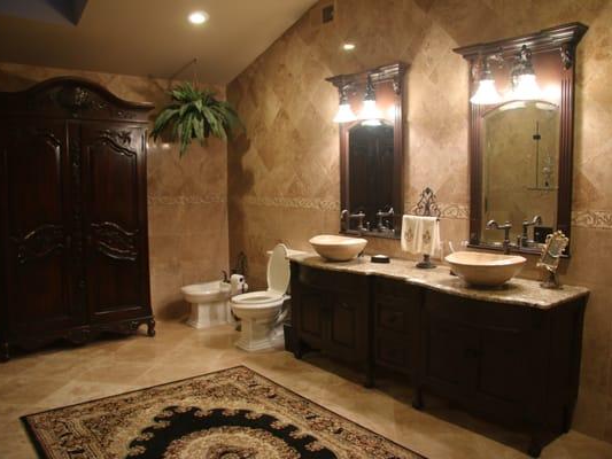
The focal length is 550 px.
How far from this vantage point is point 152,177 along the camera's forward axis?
5430mm

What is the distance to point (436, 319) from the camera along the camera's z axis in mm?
3124

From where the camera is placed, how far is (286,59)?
16.2ft

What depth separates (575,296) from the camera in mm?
2823

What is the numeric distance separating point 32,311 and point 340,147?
9.07 ft

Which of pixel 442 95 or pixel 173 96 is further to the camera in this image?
pixel 173 96

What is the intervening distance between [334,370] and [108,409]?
155cm

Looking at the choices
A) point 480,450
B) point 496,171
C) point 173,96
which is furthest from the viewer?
point 173,96

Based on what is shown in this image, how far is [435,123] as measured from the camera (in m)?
3.70

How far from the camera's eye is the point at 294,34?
15.8ft

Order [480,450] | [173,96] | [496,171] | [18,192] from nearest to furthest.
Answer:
[480,450] < [496,171] < [18,192] < [173,96]

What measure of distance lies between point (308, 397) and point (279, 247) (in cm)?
165

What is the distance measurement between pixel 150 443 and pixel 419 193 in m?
2.33

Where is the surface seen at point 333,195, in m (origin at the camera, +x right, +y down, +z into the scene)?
(0.23, -0.28, 4.57)

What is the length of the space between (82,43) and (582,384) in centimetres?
439

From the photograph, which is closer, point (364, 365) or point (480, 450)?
point (480, 450)

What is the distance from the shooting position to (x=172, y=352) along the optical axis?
446cm

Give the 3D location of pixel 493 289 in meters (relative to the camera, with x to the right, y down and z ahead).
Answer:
(1.01, 0.32, 2.94)

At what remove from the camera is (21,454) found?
2853 mm

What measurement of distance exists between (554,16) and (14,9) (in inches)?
143

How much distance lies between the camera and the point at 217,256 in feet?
19.4

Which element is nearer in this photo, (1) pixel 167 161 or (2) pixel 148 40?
(2) pixel 148 40

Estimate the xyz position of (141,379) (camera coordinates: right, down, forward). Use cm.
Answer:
(-115, 105, 388)
